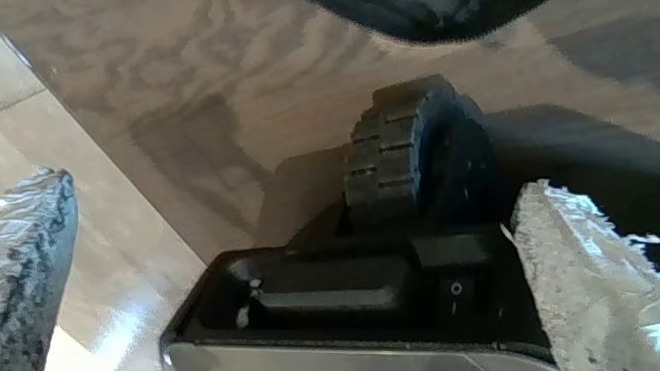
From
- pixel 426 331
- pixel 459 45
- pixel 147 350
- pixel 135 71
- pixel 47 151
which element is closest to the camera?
pixel 426 331

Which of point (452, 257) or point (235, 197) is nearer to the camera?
point (452, 257)

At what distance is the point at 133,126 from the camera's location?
66.1 centimetres

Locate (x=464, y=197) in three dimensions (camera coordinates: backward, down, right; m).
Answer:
(-0.444, 0.009, 0.087)

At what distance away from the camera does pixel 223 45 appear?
54.9cm

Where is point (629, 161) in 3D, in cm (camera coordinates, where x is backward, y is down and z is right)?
(-51.3, -1.6, 21.8)

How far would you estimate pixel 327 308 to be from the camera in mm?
361

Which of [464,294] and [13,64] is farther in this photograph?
[13,64]

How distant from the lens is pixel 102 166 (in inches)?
28.67

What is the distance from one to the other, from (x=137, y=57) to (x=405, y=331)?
1.262 feet

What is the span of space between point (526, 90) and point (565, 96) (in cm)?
2.6

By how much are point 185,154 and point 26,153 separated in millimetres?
240

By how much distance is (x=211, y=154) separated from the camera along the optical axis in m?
0.66

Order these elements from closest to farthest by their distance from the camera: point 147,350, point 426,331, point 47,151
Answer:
point 426,331 < point 47,151 < point 147,350

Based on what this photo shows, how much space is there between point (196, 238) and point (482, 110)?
1.323 ft

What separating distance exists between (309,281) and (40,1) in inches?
15.41

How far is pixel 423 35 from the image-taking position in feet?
0.98

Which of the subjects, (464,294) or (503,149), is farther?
(503,149)

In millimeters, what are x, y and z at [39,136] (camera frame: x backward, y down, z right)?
(-726, -58, -338)

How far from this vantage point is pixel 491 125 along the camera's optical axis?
1.730 feet

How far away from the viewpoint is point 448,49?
0.49 metres

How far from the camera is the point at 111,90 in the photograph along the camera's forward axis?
63.3cm

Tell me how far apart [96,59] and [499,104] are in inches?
14.43
